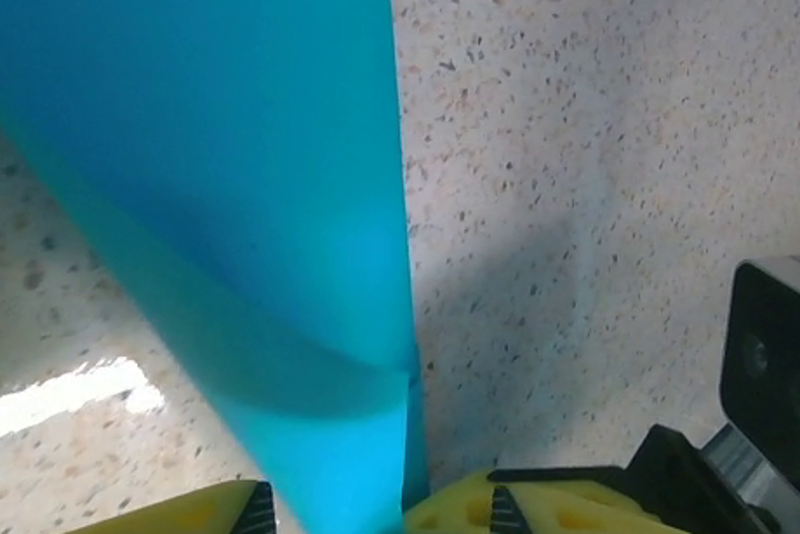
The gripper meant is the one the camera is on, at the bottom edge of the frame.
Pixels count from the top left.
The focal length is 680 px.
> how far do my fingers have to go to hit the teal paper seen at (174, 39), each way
34mm to the left; 56mm up; 44mm forward
